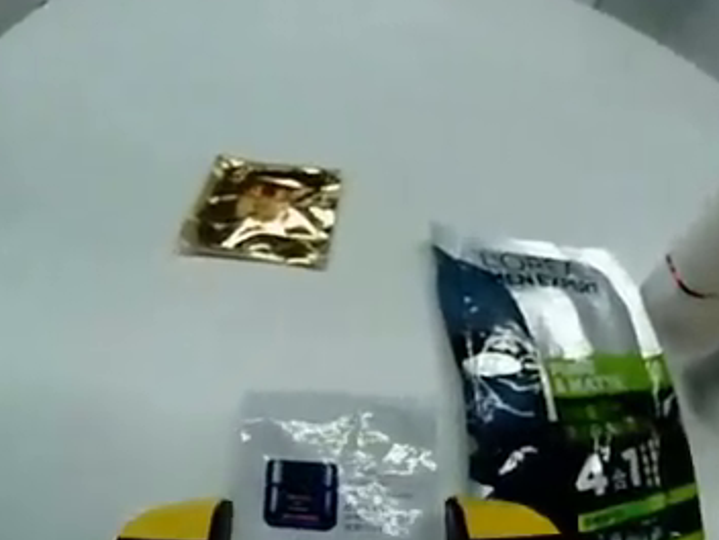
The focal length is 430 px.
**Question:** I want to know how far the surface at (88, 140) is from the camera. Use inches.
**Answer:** The camera is 8 inches from the surface at (88, 140).

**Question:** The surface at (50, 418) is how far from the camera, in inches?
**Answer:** Looks like 5 inches.

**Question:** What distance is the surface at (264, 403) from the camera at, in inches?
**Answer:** Roughly 5 inches from the viewpoint.

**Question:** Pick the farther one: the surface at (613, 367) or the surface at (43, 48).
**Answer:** The surface at (43, 48), it's more distant.

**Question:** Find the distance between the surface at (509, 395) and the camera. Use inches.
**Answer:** Around 6 inches.

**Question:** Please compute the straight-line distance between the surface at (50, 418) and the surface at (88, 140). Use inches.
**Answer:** I get 6 inches.

